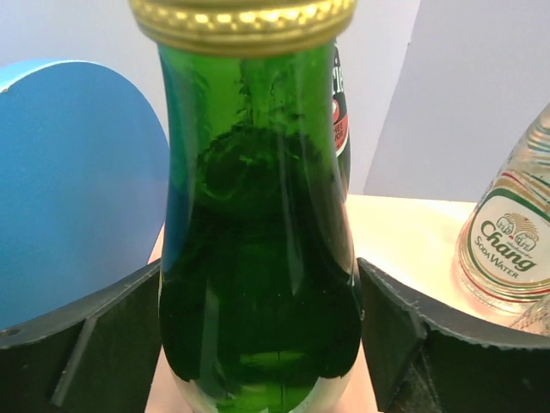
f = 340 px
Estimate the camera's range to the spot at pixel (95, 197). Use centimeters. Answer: About 16.0 cm
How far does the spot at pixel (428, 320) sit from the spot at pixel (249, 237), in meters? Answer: About 0.048 m
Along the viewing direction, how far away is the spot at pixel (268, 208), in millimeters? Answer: About 82 mm
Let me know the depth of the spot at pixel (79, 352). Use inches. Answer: About 3.0 in
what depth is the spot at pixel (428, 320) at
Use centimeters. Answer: About 7.9 cm
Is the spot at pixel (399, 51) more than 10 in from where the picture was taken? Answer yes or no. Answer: Yes
